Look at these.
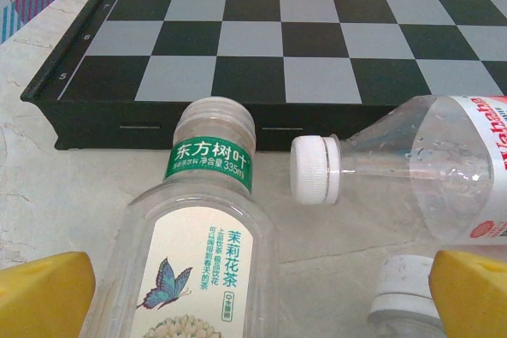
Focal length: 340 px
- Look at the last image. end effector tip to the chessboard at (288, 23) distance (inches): 7.0
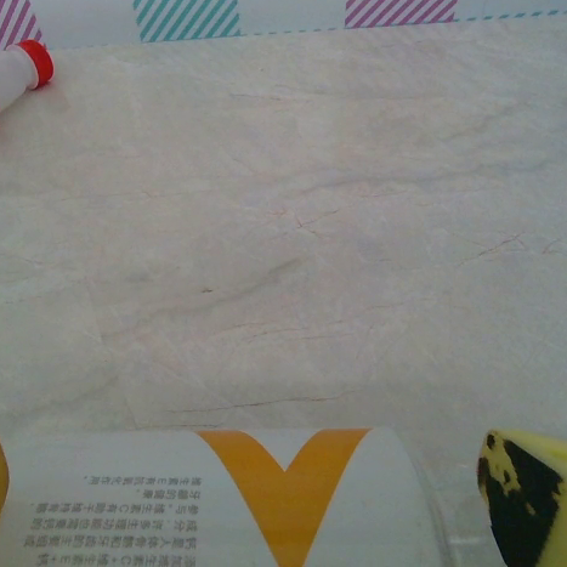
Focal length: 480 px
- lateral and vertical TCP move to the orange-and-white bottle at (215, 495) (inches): left: 0.2, down: 0.5
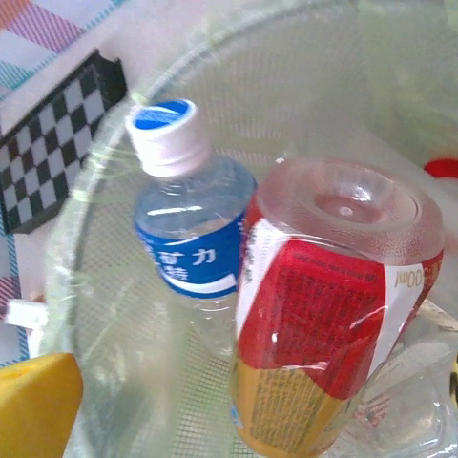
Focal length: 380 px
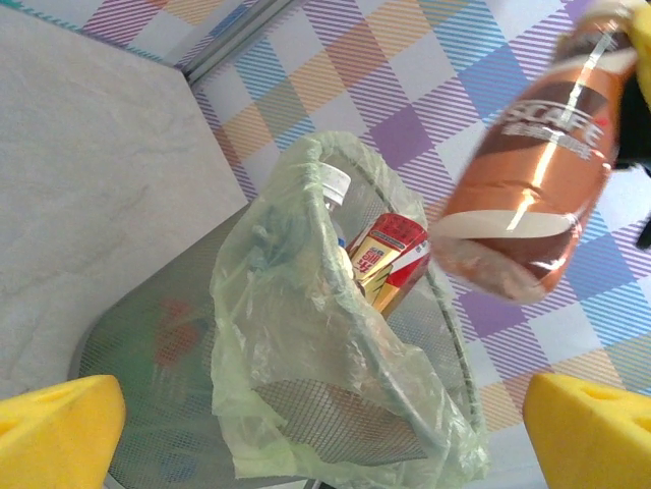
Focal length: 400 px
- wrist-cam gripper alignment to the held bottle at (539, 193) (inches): right: 3.4, up: 0.9
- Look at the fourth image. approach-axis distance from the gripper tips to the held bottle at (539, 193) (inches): 3.2
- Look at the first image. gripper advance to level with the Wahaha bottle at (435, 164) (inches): 1.6
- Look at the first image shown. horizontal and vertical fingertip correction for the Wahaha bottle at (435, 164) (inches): right: 2.6, up: 0.4
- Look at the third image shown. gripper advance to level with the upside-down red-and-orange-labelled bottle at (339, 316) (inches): 1.2
